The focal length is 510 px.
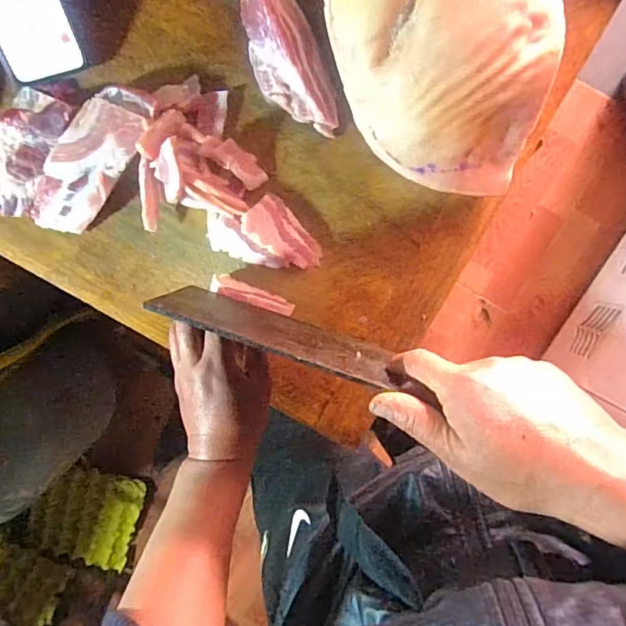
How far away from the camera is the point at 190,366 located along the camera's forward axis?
0.449 metres

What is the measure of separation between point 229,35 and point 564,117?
41.00 inches

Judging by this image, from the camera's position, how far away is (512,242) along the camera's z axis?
1317mm

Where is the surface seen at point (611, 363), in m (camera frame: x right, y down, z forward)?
(0.605, 0.099, 1.102)

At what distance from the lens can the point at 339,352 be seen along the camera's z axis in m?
0.412

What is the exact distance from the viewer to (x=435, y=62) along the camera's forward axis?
41.0cm

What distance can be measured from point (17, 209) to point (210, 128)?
0.216 metres

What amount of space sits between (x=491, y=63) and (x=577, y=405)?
0.274 metres

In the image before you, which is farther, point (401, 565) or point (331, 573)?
point (331, 573)

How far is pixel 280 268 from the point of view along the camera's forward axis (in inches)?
20.19

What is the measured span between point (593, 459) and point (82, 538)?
1.420 metres

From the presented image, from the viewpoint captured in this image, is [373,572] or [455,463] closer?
[455,463]

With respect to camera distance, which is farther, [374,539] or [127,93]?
[127,93]

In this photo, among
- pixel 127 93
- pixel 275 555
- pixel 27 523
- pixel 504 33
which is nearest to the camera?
pixel 504 33

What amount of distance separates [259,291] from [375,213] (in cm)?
14.2

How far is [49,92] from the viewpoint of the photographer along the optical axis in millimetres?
475

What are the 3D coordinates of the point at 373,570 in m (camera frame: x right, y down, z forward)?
(0.041, 0.179, 0.374)

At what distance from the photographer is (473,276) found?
4.347 ft

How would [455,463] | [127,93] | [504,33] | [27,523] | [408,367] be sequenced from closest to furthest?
1. [455,463]
2. [408,367]
3. [504,33]
4. [127,93]
5. [27,523]

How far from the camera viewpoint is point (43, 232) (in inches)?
19.75

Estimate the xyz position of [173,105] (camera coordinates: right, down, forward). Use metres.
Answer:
(-0.137, -0.203, 0.472)

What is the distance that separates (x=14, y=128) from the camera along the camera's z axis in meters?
0.470

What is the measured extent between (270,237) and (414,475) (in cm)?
24.8
